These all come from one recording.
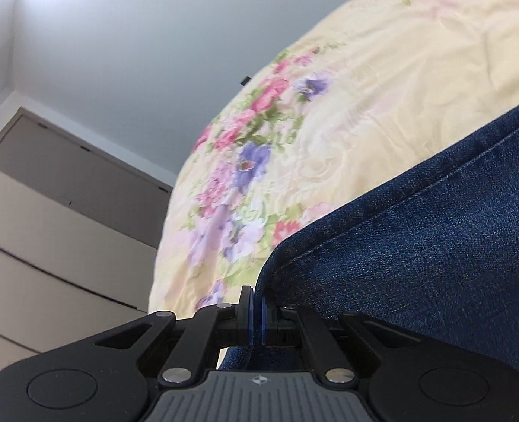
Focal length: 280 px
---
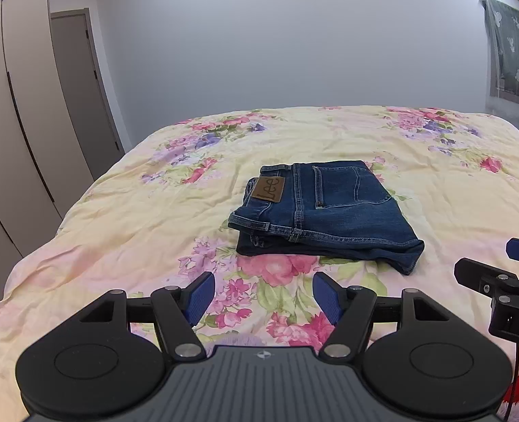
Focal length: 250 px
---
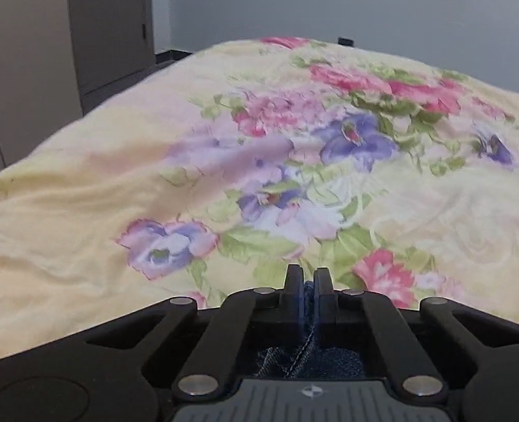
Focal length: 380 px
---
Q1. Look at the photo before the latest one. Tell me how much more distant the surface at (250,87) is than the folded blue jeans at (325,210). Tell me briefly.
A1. by 165 cm

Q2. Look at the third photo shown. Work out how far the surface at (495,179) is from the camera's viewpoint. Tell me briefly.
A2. The camera is 35 cm from the surface at (495,179).

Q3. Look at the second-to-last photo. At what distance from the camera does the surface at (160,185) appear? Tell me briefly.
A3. It's 59 cm away.

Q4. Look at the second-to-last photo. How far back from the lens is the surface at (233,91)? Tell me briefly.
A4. I'd say 208 cm.

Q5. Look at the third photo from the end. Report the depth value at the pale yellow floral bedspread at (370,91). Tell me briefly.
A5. 32 cm from the camera.

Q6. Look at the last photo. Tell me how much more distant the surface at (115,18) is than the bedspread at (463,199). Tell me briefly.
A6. Estimated 166 cm.

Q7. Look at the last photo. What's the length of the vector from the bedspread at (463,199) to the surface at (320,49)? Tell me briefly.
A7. My estimate is 50 cm.

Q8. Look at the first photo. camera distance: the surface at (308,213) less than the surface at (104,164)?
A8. yes

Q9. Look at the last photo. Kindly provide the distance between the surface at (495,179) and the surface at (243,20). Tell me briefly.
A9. Around 202 cm, point to point.

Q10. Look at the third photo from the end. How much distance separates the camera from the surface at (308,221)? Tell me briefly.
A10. Depth: 30 cm.

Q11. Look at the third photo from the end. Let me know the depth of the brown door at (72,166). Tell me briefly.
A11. About 198 cm from the camera.

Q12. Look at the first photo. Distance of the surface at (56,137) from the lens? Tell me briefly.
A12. Depth: 197 cm.

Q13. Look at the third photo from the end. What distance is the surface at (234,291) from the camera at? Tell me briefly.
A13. Depth: 36 cm.

